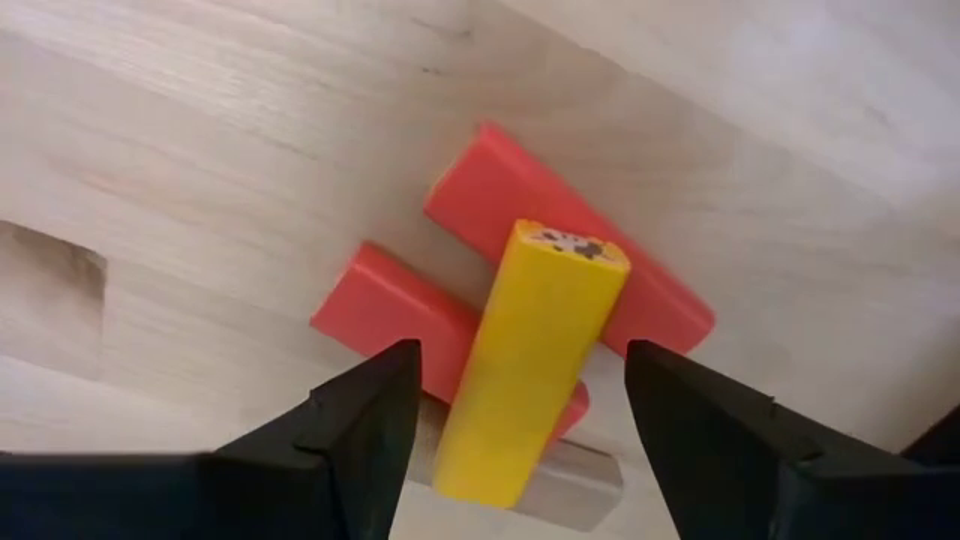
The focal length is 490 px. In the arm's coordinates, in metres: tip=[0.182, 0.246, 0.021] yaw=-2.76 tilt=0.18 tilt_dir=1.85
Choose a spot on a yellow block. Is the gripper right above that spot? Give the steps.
Yellow block: at (561, 275)
Spot straight below the gripper: (528, 353)
Gap right in the image ≈ 0.005 m
Gap up in the image ≈ 0.021 m
Image right, in the arm's axes = (cos(yaw), sin(yaw)) = (cos(-2.76), sin(-2.76)) = (-0.928, -0.372)
Image up, in the arm's axes = (-sin(yaw), cos(yaw)) = (0.372, -0.928)
Move = gap right × image right + gap up × image up = 0.005 × (-0.928, -0.372) + 0.021 × (0.372, -0.928) = (0.003, -0.021) m
Target = tip + move = (0.182, 0.246) + (0.003, -0.021) = (0.185, 0.225) m
Length of the move = √(0.003² + (-0.021)²) = 0.021 m
Lined up (within 0.02 m)? 0.021 ≥ 0.02, so no
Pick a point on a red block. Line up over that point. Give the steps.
Red block: at (498, 188)
Spot straight below the gripper: (528, 353)
Gap right in the image ≈ -0.008 m
Gap up in the image ≈ 0.032 m
Image right, in the arm's axes = (cos(yaw), sin(yaw)) = (cos(-2.76), sin(-2.76)) = (-0.928, -0.372)
Image up, in the arm's axes = (-sin(yaw), cos(yaw)) = (0.372, -0.928)
Move = gap right × image right + gap up × image up = -0.008 × (-0.928, -0.372) + 0.032 × (0.372, -0.928) = (0.019, -0.027) m
Target = tip + move = (0.182, 0.246) + (0.019, -0.027) = (0.201, 0.219) m
Length of the move = √(0.019² + (-0.027)²) = 0.033 m
Already lined up (within 0.02 m)? 0.033 ≥ 0.02, so no
